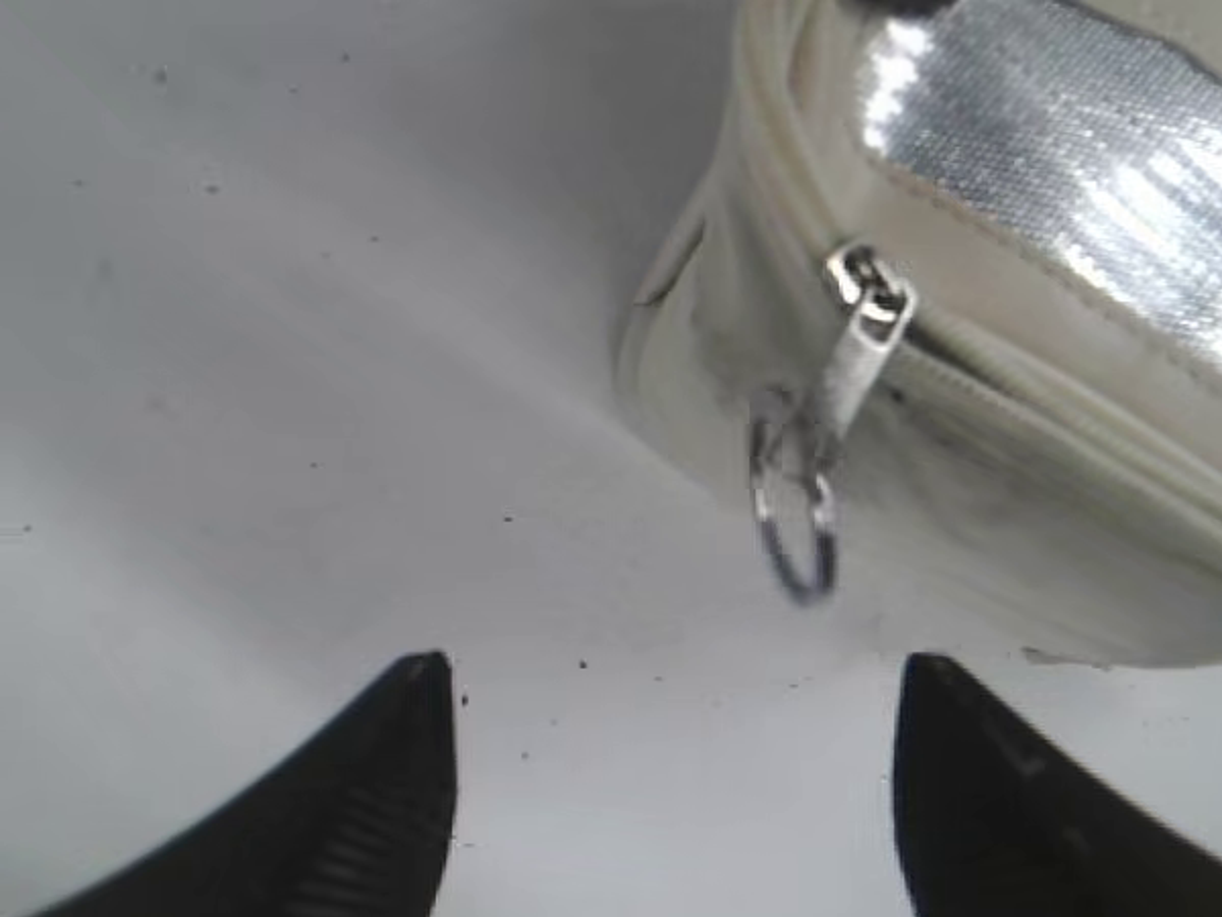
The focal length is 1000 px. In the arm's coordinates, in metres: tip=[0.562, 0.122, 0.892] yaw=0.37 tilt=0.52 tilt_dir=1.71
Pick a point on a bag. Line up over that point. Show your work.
Bag: pixel (974, 286)
Where the gripper would land: (597, 655)
Gap right in the picture ≈ 0.034 m
Gap up in the picture ≈ 0.052 m
Picture right, in the arm's axes = (cos(yaw), sin(yaw)) = (cos(0.37), sin(0.37)) = (0.932, 0.362)
Picture up, in the arm's axes = (-sin(yaw), cos(yaw)) = (-0.362, 0.932)
Move = gap right × picture right + gap up × picture up = 0.034 × (0.932, 0.362) + 0.052 × (-0.362, 0.932) = (0.013, 0.061) m
New position = tip + move = (0.562, 0.122) + (0.013, 0.061) = (0.575, 0.183) m
Distance to move = √(0.013² + 0.061²) = 0.062 m
Lined up already (within 0.02 m)? 0.062 ≥ 0.02, so no
